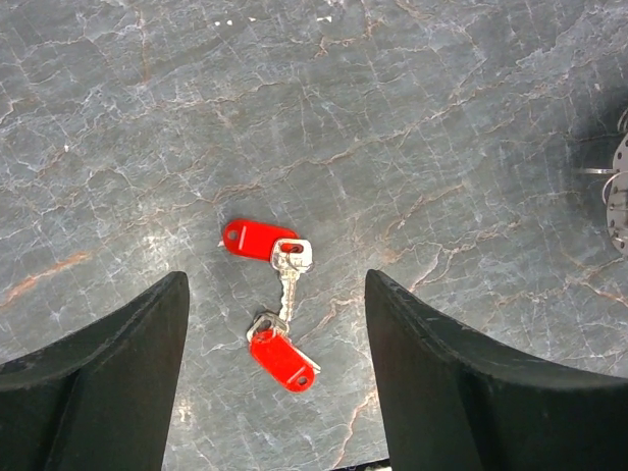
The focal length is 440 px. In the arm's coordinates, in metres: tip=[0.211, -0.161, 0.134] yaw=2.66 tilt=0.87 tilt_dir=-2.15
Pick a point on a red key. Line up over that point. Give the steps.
Red key: pixel (251, 237)
Going straight down, the gripper lands at: (255, 254)
Gap right in the picture ≈ -0.002 m
Gap up in the picture ≈ 0.010 m
Picture right, in the arm's axes = (cos(yaw), sin(yaw)) = (cos(2.66), sin(2.66)) = (-0.886, 0.463)
Picture up, in the arm's axes = (-sin(yaw), cos(yaw)) = (-0.463, -0.886)
Move = gap right × picture right + gap up × picture up = -0.002 × (-0.886, 0.463) + 0.010 × (-0.463, -0.886) = (-0.003, -0.010) m
Target = tip + move = (0.211, -0.161) + (-0.003, -0.010) = (0.208, -0.171) m
Distance to move = √((-0.003)² + (-0.010)²) = 0.010 m
Lined up to begin with (within 0.02 m)? 0.010 < 0.02, so yes
